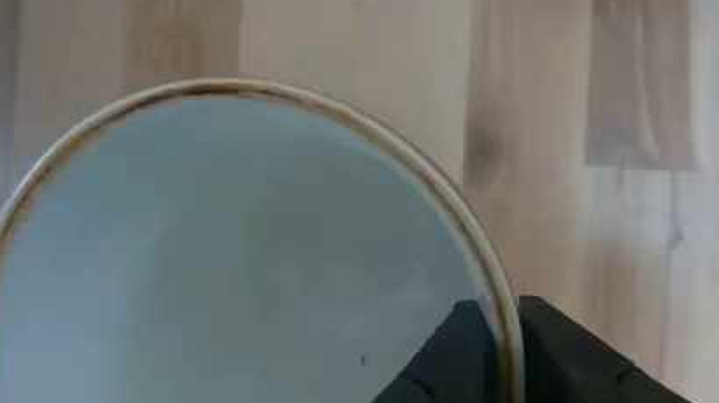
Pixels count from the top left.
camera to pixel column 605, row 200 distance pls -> The depth is 19.8 cm.
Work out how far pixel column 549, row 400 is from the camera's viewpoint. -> I'd estimate 7.9 cm.
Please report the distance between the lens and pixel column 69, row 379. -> Close to 12.5 cm.
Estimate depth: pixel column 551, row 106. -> I'd say 20.3 cm.
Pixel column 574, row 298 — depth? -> The depth is 19.9 cm.
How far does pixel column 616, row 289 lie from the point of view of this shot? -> The camera is 19.6 cm from pixel column 616, row 289.
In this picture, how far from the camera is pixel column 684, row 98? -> Roughly 19.3 cm.
